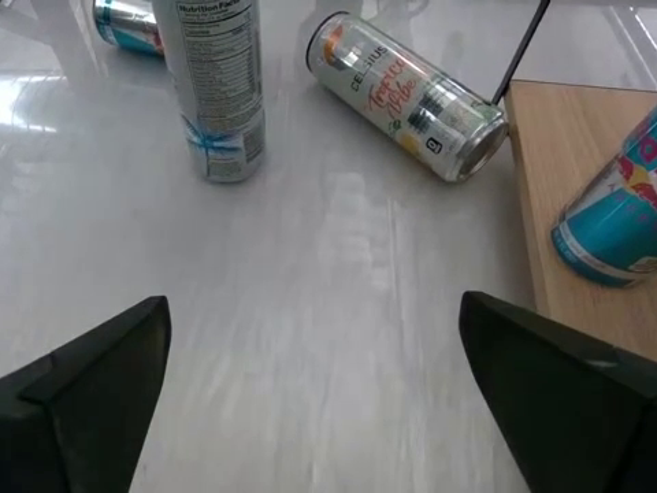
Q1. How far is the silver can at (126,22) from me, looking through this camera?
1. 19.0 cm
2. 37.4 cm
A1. 2

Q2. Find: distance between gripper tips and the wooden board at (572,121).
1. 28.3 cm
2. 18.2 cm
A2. 1

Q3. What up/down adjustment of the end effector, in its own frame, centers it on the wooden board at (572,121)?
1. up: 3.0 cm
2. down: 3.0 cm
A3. 1

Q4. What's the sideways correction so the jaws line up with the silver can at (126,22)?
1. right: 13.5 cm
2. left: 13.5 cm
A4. 2

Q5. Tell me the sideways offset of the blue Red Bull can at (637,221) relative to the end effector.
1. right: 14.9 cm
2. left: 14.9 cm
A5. 1

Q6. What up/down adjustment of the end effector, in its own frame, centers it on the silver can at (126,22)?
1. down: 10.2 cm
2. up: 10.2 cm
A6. 2

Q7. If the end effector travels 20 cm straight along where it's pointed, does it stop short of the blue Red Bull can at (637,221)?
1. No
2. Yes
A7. 1

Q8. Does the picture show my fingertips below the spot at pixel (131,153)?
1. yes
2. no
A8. 1

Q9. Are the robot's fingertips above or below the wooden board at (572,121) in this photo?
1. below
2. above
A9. 1

